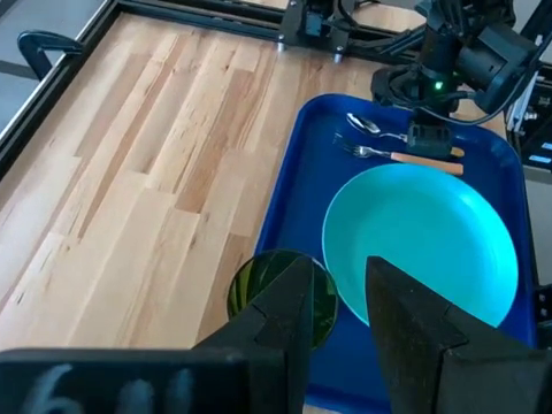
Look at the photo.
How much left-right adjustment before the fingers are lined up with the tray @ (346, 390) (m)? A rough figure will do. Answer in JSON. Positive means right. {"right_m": 0.03}
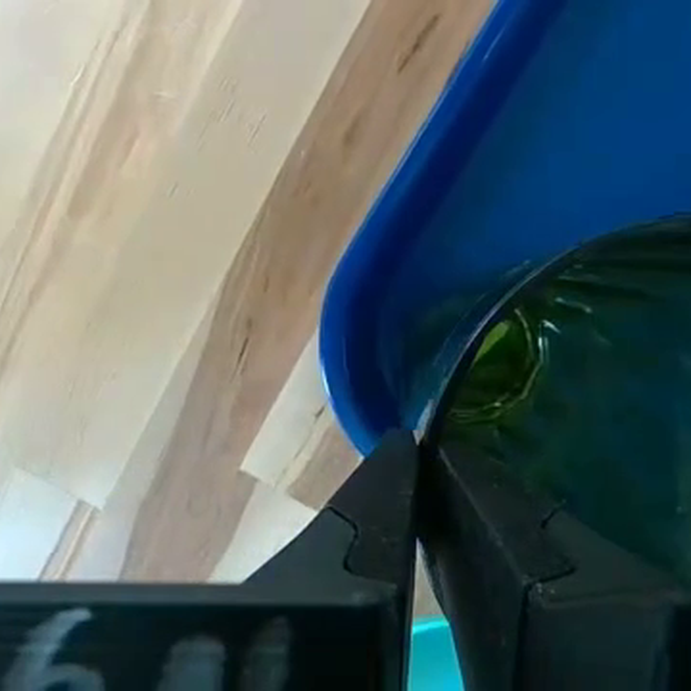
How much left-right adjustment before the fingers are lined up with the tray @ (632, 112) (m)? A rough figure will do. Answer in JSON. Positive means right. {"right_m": 0.09}
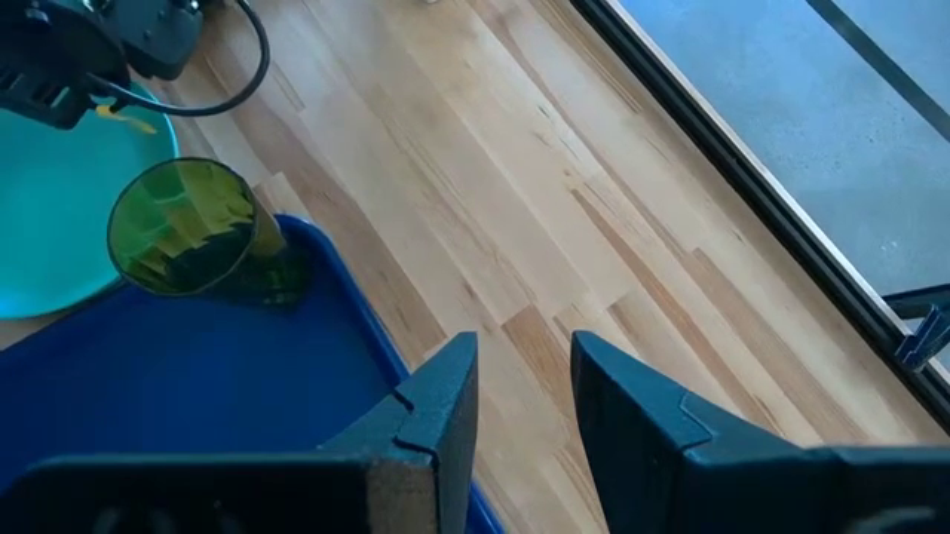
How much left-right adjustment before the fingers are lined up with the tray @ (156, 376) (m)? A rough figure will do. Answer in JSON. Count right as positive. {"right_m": -0.30}
